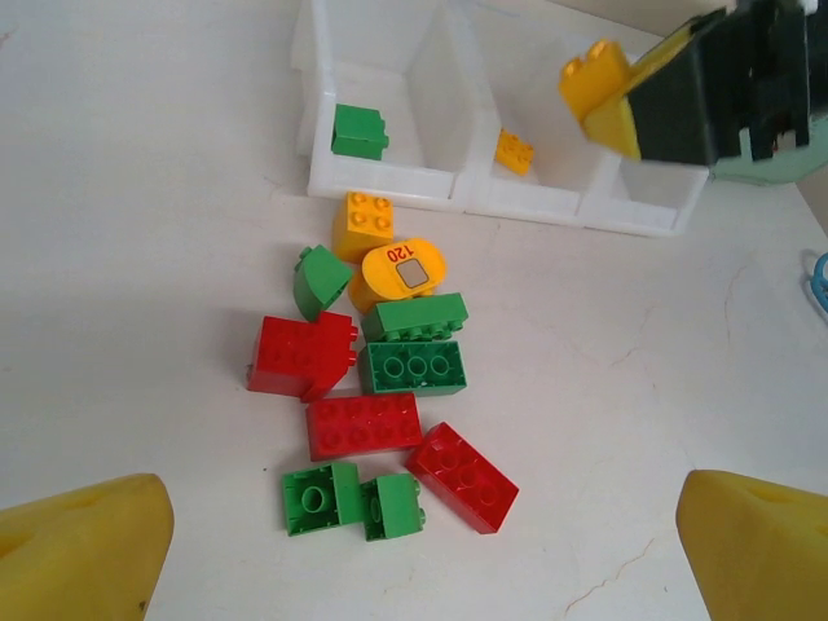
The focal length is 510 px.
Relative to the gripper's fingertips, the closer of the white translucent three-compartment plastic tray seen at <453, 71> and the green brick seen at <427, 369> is the green brick.
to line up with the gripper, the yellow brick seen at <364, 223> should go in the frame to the right.
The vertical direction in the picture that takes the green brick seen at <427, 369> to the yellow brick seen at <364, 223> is up.
